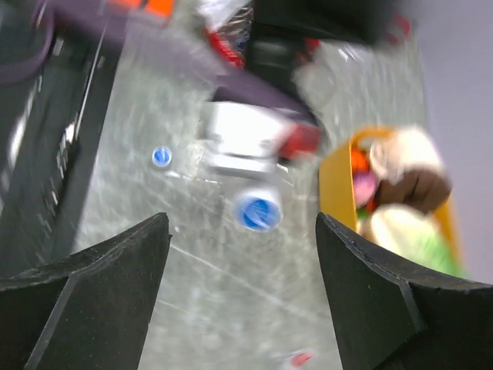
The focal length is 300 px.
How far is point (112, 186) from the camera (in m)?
0.450
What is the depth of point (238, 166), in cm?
19.3
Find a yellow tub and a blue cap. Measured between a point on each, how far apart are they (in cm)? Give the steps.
Yellow tub: at (334, 173), depth ≈ 51.6 cm
Blue cap: at (162, 154), depth ≈ 47.5 cm
Difference in the image plane ≈ 28.3 cm
Depth difference = 51.6 - 47.5 = 4.1 cm
Distance = √(difference in the image plane² + depth difference²) = √(28.3² + 4.1²) = 28.6 cm
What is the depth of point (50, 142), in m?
0.434
